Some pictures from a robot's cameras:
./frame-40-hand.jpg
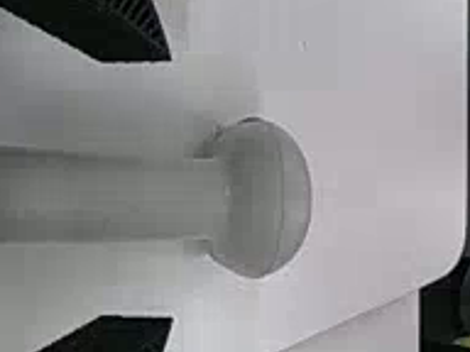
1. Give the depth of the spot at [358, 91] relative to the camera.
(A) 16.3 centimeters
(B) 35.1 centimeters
B
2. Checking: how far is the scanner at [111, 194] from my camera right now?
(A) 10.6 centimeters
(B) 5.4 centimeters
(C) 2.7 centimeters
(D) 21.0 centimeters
D
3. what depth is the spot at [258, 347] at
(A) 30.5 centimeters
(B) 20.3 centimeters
A
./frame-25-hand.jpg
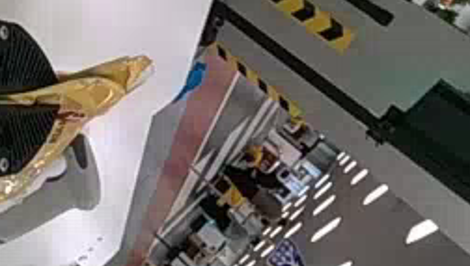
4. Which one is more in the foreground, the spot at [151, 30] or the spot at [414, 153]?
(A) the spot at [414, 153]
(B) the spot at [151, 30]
B
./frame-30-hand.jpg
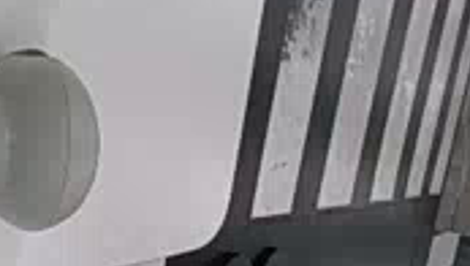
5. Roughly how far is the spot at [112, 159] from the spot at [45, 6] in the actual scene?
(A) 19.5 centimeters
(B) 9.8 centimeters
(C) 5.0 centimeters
B
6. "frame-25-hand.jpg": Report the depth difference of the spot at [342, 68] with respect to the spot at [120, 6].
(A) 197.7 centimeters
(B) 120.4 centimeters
A
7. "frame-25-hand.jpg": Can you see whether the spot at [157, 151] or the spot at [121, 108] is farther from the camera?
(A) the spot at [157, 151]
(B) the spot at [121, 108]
A
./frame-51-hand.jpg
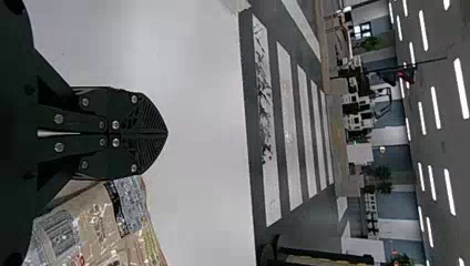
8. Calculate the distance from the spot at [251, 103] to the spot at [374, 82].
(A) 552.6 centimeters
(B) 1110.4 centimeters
B
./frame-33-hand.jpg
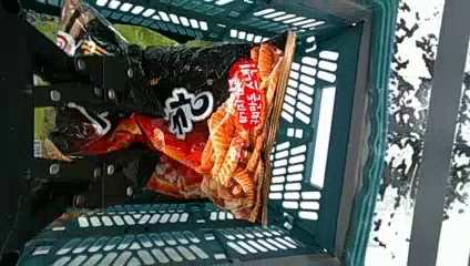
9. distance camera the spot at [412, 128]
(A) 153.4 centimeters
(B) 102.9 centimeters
A
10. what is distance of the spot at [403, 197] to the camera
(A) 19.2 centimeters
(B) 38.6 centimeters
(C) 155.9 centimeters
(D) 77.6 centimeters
C
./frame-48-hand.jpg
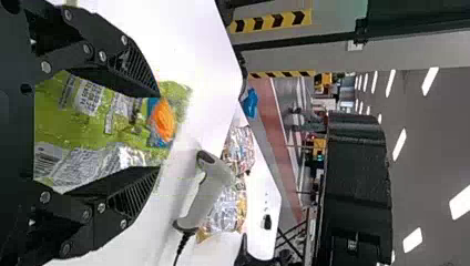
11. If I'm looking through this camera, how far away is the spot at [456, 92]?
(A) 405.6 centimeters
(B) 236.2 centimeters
A
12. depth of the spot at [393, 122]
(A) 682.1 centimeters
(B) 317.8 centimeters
A
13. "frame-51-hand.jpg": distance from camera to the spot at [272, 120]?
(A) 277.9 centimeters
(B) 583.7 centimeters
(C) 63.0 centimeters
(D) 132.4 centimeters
A
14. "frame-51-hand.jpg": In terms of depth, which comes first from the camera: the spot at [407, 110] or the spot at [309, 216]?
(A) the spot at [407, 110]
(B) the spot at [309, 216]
B
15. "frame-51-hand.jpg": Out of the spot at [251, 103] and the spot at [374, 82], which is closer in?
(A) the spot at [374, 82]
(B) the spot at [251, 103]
B
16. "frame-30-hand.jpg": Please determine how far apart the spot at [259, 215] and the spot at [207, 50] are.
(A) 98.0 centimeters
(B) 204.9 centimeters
B
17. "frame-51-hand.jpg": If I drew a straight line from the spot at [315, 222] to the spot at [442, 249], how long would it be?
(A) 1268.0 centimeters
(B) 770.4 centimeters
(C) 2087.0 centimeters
B
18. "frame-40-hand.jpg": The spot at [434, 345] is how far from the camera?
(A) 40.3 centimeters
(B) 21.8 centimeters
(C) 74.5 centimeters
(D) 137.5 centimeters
D
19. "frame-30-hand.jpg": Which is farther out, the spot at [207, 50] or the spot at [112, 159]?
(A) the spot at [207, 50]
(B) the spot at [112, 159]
A
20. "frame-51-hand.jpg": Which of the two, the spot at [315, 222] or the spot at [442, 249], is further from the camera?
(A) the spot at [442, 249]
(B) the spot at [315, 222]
A
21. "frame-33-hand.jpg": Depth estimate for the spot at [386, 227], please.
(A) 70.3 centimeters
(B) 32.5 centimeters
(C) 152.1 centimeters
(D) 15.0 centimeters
C
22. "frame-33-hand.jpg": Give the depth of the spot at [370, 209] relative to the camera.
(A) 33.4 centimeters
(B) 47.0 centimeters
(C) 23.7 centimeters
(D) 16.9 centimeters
D
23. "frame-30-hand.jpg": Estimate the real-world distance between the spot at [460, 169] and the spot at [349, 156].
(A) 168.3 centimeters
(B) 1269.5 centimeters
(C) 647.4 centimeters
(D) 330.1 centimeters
D
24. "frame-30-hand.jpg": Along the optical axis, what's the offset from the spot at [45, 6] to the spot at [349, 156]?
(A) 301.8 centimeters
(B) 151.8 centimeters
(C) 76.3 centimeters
A
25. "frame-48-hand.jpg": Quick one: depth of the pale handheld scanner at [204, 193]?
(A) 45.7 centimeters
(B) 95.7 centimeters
A
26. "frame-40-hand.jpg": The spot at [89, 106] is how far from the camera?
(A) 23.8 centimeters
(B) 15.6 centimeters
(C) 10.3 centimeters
A
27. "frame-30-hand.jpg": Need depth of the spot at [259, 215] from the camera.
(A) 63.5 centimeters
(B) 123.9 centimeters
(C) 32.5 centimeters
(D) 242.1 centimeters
D
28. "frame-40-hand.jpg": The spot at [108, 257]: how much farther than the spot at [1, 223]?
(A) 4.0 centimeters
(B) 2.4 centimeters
A
